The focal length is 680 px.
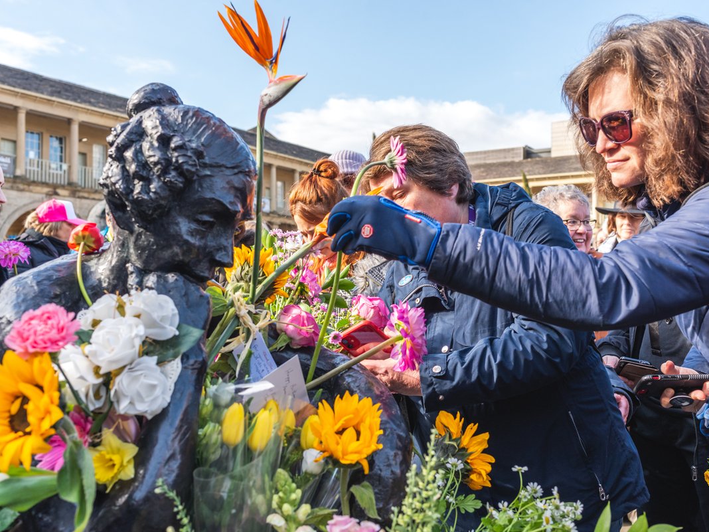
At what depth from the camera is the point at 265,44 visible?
3.71 feet

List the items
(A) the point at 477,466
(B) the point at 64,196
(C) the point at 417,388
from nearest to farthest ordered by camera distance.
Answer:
1. (A) the point at 477,466
2. (C) the point at 417,388
3. (B) the point at 64,196

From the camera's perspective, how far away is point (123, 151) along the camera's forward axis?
3.43 feet

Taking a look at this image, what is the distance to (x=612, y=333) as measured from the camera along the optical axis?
11.7 feet

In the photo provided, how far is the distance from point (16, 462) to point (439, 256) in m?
0.76

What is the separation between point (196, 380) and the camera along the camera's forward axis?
1016 mm

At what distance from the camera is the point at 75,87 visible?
34998 mm

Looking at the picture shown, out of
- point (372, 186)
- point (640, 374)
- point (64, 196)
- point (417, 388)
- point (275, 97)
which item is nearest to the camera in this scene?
point (275, 97)

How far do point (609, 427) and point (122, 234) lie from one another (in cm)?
159

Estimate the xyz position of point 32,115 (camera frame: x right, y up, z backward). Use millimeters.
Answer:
(-16499, 7731, -34783)

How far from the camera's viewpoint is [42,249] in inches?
174

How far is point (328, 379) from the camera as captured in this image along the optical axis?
1.33 m

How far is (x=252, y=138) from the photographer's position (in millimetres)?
33104

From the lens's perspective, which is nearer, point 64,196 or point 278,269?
point 278,269

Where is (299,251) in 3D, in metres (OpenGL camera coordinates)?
(-0.10, 0.03, -1.22)

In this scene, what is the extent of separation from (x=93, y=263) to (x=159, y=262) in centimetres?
16

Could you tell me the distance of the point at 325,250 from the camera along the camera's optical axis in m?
2.97

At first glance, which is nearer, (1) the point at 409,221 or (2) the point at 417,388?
(1) the point at 409,221

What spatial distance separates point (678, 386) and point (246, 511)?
2.40 metres

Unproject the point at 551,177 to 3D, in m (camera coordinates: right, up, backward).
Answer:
(11.86, 5.36, -40.79)

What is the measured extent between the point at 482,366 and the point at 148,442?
3.97 feet

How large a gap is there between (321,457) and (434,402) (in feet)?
3.35
